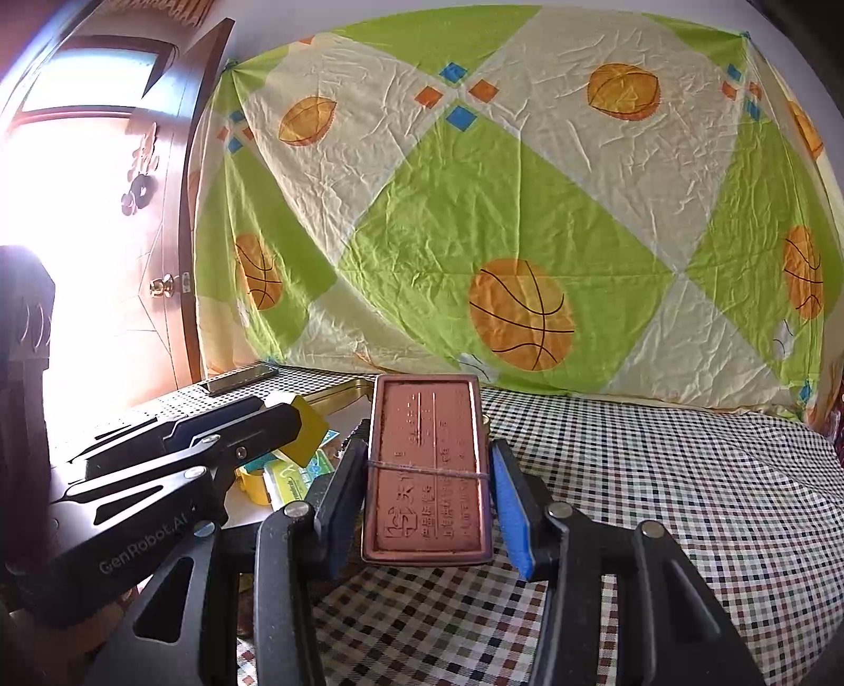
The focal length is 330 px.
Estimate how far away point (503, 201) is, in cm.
41.0
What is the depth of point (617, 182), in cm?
34.6
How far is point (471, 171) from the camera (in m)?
0.412
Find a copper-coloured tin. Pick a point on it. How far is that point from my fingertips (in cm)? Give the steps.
Where the fingertips would meet: pixel (428, 452), depth ≈ 12.9 cm
Copper-coloured tin: pixel (429, 463), depth ≈ 10.9 cm
Forward = object depth − fingertip depth = 10.9 − 12.9 = -2.0 cm
Right of the fingertips ≈ 0.0 cm
Down from the fingertips ≈ -0.2 cm
Straight-line distance = √(forward² + right² + down²) = √((-2.0)² + 0.0² + (-0.2)²) = 2.0 cm
